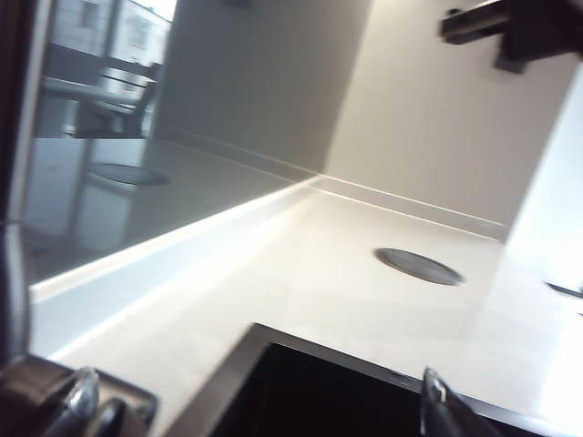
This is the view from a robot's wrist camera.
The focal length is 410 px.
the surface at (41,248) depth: 27.8 centimetres
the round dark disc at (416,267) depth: 76.1 centimetres
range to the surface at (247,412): 33.6 centimetres
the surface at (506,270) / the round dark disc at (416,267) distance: 29.9 centimetres
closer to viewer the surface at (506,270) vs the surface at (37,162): The surface at (37,162)
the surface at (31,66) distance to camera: 13.6 centimetres
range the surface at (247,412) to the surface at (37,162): 24.0 centimetres
